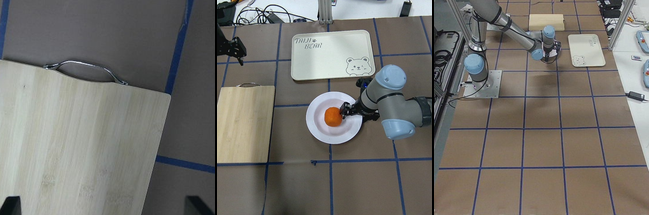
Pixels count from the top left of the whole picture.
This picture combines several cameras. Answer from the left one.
[request] Determine how far the end effector tips are from the wooden cutting board seen at (72, 157).
[reply] About 0.221 m.
